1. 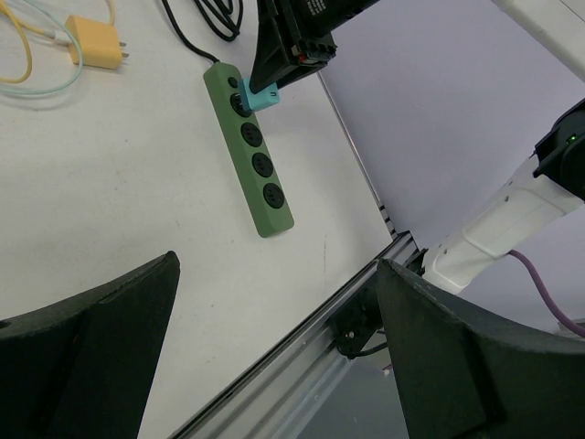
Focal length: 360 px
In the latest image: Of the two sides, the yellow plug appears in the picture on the left.
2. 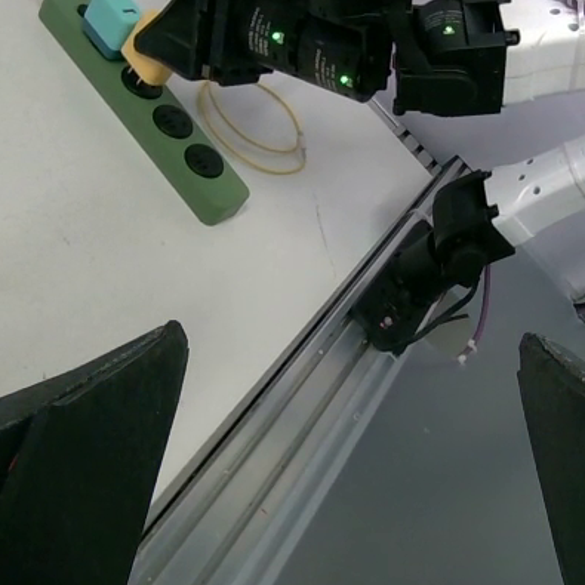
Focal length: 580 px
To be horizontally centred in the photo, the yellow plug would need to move right.
